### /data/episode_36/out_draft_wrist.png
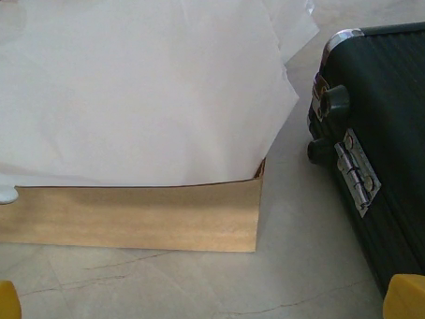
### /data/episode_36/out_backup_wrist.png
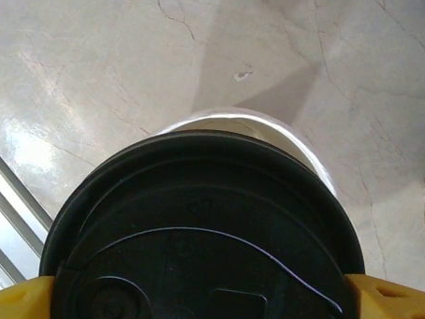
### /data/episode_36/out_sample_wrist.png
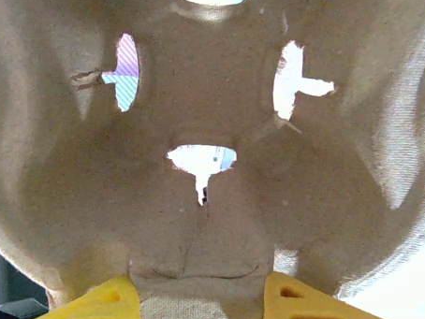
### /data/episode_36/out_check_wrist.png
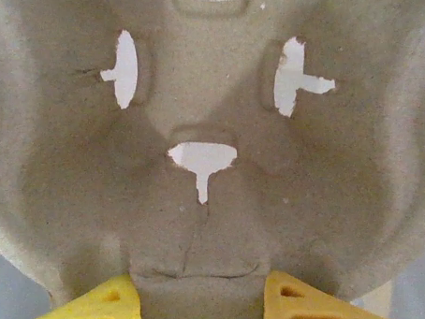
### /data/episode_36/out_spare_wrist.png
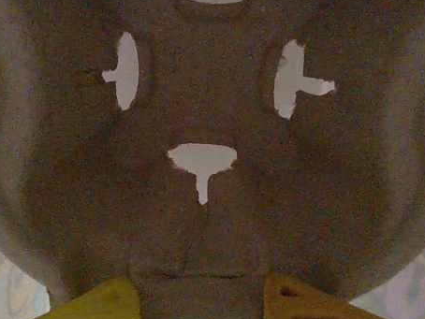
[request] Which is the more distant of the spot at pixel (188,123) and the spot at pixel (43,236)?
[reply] the spot at pixel (188,123)
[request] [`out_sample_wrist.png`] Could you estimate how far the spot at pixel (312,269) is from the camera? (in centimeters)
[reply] roughly 8.9 centimetres
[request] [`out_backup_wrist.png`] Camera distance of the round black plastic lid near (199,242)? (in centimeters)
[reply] roughly 8.4 centimetres
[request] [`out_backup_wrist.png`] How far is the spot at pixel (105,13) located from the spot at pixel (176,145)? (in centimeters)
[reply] roughly 17.0 centimetres
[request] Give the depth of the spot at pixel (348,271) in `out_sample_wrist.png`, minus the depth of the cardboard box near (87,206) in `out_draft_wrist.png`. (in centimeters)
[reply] -5.7 centimetres
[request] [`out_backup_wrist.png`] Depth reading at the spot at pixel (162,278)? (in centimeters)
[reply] roughly 8.5 centimetres
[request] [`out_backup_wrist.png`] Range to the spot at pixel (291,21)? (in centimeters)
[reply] roughly 22.5 centimetres
